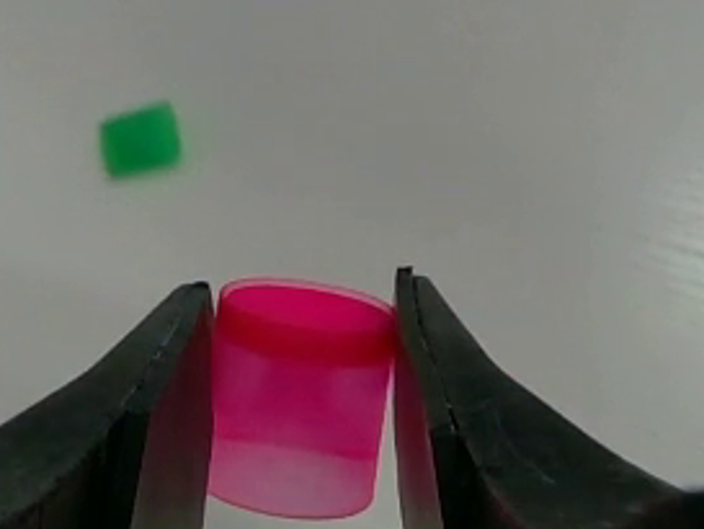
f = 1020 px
**Question:** For this image, determine the depth of pixel 566,261. (in inches) Return JSON.
**Answer:** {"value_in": 15.3}

**Question:** Looking at this photo, what's the depth of pixel 328,316 (inches)? Return JSON.
**Answer:** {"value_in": 5.7}

**Question:** Who is nearer to the camera, pixel 254,473 or pixel 109,78? Return JSON.
**Answer:** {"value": "pixel 254,473"}

**Question:** Give the depth of pixel 58,65 relative to the camera. (in inches) Return JSON.
**Answer:** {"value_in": 17.6}

**Question:** What's the camera depth reading for pixel 341,372 (inches)? Return JSON.
**Answer:** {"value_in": 5.7}

